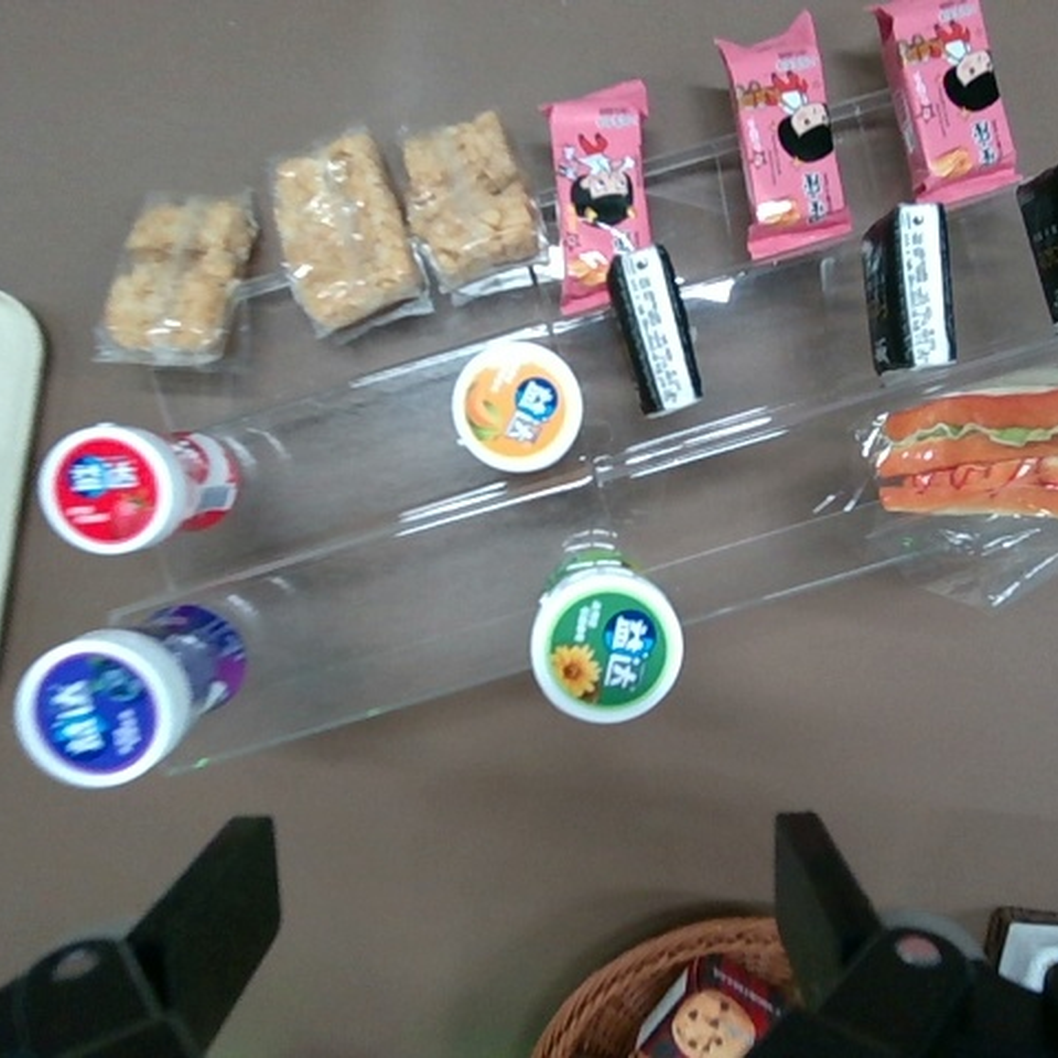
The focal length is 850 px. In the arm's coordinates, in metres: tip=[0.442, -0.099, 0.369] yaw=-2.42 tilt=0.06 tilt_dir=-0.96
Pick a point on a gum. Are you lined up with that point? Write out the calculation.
Gum: pixel (609, 640)
Spot straight below the gripper: (560, 649)
Error right in the image ≈ 0.018 m
Error up in the image ≈ 0.003 m
Image right, in the arm's axes = (cos(yaw), sin(yaw)) = (cos(-2.42), sin(-2.42)) = (-0.751, -0.661)
Image up, in the arm's axes = (-sin(yaw), cos(yaw)) = (0.661, -0.751)
Move = error right * image right + error up * image up = 0.018 * (-0.751, -0.661) + 0.003 * (0.661, -0.751) = (-0.012, -0.014) m
New position = tip + move = (0.442, -0.099) + (-0.012, -0.014) = (0.430, -0.113) m
Distance to move = sqrt((-0.012)^2 + (-0.014)^2) = 0.018 m
Lined up (within 0.02 m)? 0.018 < 0.02, so yes
